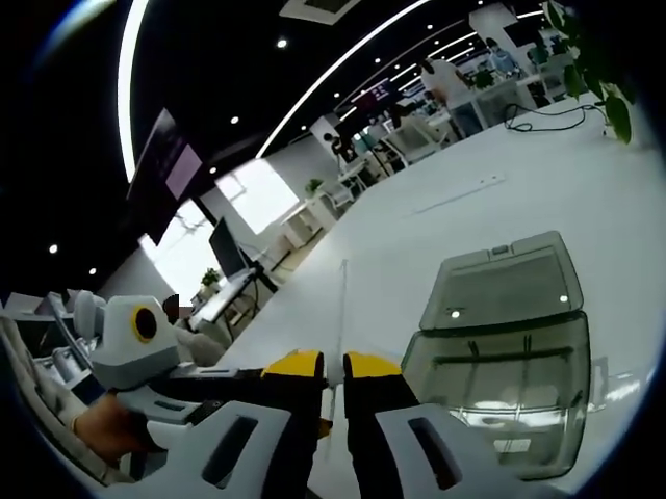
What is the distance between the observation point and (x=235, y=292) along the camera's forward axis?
74.5 cm

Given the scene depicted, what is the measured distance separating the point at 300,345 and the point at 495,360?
1.095 ft

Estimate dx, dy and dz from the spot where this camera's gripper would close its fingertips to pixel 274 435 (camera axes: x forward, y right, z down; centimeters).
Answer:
(-8.1, -2.1, -1.1)

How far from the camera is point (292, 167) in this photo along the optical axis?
5674mm

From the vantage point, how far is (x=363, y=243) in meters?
0.597

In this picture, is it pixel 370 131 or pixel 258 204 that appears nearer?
pixel 370 131

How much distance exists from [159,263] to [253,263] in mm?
4229

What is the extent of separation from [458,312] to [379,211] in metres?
0.591

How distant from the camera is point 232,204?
4.788 metres

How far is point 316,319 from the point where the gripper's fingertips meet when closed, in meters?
0.315

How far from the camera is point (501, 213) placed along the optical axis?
0.287 metres

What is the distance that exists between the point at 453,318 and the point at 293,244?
4894 mm

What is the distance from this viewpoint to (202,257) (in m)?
4.092

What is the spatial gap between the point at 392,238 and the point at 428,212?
0.352ft

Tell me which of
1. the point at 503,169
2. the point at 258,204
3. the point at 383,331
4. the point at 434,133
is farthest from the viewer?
the point at 258,204

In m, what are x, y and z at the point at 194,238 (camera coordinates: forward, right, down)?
(4.061, -3.008, -0.336)

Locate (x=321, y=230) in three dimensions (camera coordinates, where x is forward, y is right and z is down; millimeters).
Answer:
(4929, -285, -538)

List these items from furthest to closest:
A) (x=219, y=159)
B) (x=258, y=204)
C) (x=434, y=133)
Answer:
(x=258, y=204) > (x=219, y=159) > (x=434, y=133)

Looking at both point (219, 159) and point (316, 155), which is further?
point (316, 155)

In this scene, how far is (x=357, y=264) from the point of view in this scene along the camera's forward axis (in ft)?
1.690

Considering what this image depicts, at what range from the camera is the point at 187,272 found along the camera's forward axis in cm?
388.8

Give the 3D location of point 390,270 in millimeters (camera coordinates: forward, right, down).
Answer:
(397, 105, 31)

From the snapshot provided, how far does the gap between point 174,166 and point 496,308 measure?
998mm

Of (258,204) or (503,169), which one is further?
(258,204)

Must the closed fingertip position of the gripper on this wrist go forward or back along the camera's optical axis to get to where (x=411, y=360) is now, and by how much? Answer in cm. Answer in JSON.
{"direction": "forward", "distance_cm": 4.7}

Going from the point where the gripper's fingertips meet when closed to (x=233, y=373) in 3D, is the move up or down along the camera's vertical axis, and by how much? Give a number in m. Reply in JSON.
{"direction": "down", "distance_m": 0.034}

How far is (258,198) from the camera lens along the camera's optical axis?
5.122m
